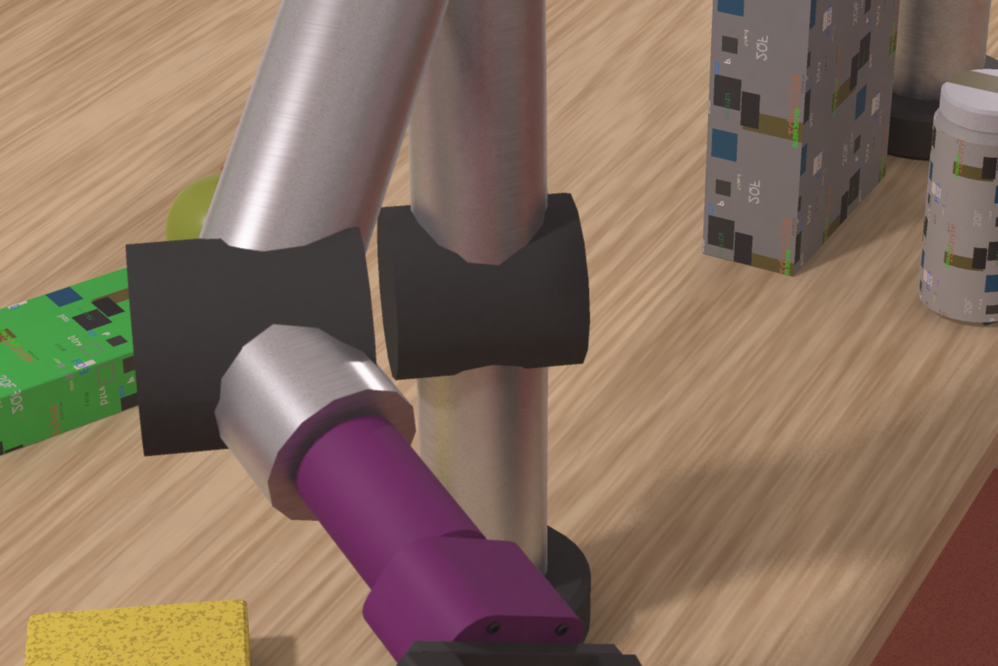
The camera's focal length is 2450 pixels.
Which lies at the greater depth: the surface at [781, 210] or the surface at [850, 580]?
The surface at [781, 210].
The surface at [832, 346] — depth?
~4.8ft.
Say the depth of the surface at [895, 294].
~5.0ft.
Say the depth of the surface at [312, 136].
~3.0ft.
Can you tell how far the surface at [186, 211] is from the camera?
~4.9ft.
Could you estimate how far the surface at [767, 37] is from the camera?
~4.8ft.
